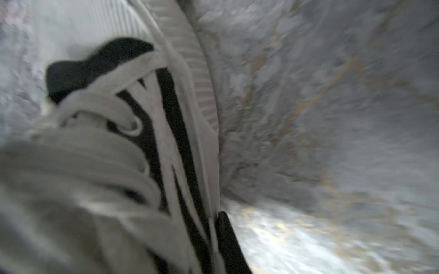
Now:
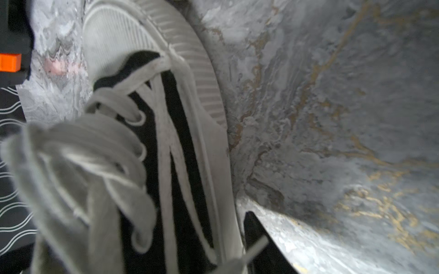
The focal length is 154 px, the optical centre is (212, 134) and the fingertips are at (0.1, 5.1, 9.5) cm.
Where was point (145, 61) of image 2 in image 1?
[136, 53]
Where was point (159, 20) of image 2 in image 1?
[154, 4]
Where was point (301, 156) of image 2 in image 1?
[275, 176]
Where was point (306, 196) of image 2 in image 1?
[273, 211]
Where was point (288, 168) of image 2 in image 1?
[261, 185]
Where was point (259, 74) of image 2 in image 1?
[250, 94]
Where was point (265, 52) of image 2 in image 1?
[259, 74]
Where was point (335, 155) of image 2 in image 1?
[303, 180]
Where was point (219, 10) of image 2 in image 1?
[220, 16]
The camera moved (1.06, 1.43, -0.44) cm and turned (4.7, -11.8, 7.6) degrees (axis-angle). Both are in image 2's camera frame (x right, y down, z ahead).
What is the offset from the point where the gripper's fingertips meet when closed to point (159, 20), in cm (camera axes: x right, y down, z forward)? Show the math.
In image 1: (154, 4)
Lens distortion: small, but non-square pixels can throw off triangulation
Depth by eye ≈ 8.3 cm
Right of the camera ≈ -2.9 cm
Down from the camera ≈ -5.7 cm
From the fingertips = (right, down, depth) - fingertips = (-2.9, -5.7, 8.3) - (0.1, 5.1, 9.5) = (-3.0, -10.8, -1.2) cm
Between the fingers? no
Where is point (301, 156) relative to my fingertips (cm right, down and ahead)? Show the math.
In image 1: (275, 176)
Lens distortion: small
Without the rotation = (275, 176) rotated by (-4.7, 11.8, -7.6) degrees = (325, 184)
Parallax in y = 184 - 156 = 28 px
Pixels from centre = 184 - 134 = 50 px
Depth = (focal length · move down - pixels from centre · move ahead) / parallax = (154 · 1.43 - 50 · (-0.44)) / 28 = (220.22 - (-22)) / 28 = 242.22 / 28 = 8.7 cm
Right of the camera = (x - centre x) · depth / focal length = (301 - 212) · 8.7 / 154 = 5.0 cm
Down from the camera = (y - centre y) · depth / focal length = (156 - 134) · 8.7 / 154 = 1.2 cm
From the fingertips = (right, down, depth) - fingertips = (5.0, 1.2, 8.7) - (0.1, 5.1, 9.5) = (4.9, -3.9, -0.8) cm
Between the fingers? no
